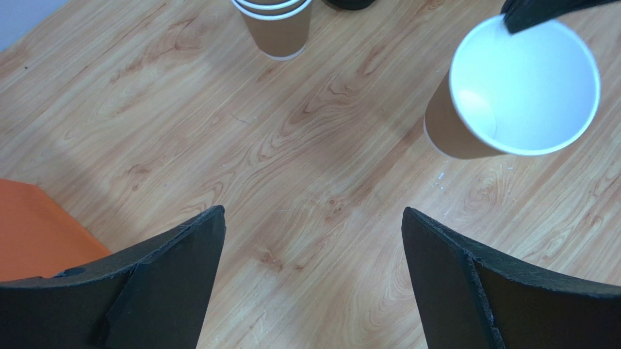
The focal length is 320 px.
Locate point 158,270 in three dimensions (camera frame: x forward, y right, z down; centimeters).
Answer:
(8.6, -4.3, 2.5)

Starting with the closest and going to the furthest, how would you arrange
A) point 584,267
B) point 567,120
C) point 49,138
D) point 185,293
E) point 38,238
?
point 185,293 < point 567,120 < point 38,238 < point 584,267 < point 49,138

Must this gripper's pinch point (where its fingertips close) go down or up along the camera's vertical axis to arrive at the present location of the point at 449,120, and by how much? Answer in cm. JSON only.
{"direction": "up", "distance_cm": 5.6}

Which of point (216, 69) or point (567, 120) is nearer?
point (567, 120)

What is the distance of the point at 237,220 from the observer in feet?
1.131

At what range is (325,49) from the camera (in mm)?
385

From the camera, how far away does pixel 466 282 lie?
0.086 meters

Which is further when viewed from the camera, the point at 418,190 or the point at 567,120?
the point at 418,190

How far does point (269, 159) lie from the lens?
0.358m

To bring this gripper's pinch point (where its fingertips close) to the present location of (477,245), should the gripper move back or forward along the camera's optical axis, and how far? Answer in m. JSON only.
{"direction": "back", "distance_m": 0.051}

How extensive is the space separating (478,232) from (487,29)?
22.2 cm

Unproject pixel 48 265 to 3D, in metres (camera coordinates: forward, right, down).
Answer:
(0.255, -0.218, 0.072)

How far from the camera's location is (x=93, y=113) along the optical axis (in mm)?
371

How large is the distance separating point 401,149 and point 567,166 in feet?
0.618

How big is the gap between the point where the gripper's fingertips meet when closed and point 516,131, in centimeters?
17.0

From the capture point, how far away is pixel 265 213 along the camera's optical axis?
0.346m

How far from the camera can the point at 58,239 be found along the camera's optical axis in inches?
11.61

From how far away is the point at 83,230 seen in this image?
33.9 centimetres

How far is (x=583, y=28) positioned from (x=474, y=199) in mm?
265

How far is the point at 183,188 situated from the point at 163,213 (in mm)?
34

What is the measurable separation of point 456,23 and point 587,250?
0.987 ft

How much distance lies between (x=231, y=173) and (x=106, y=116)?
0.169 m

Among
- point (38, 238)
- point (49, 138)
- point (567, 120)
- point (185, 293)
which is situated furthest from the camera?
point (49, 138)

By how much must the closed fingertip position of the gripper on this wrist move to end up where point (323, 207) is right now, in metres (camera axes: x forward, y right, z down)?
(0.197, 0.010, 0.014)

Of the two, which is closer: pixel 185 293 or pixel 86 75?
pixel 185 293

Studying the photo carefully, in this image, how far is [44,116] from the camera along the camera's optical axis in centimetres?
37.1

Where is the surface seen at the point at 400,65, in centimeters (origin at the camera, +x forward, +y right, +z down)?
(38.0, 10.3, -13.6)
